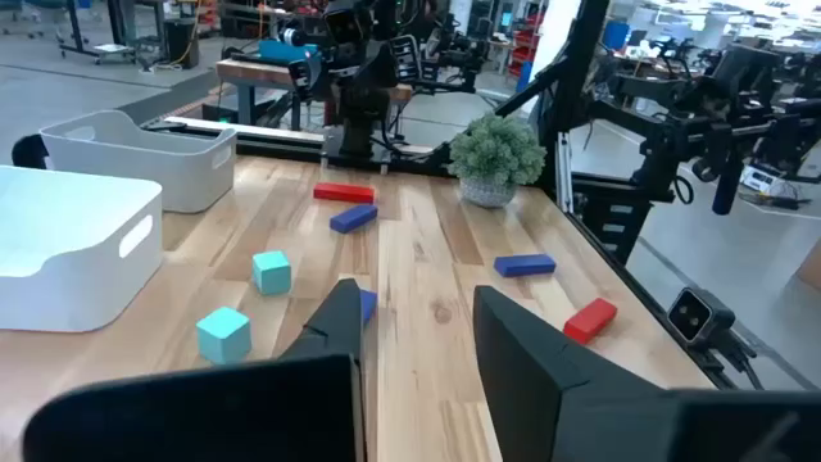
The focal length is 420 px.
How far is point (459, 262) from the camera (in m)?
0.522
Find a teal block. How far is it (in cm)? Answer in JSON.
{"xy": [223, 327], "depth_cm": 32.2}
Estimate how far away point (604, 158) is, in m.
3.431
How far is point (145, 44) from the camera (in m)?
4.185
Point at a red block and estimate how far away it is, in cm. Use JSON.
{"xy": [335, 191], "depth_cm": 62.6}
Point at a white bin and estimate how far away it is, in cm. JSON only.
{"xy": [98, 145], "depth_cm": 48.0}
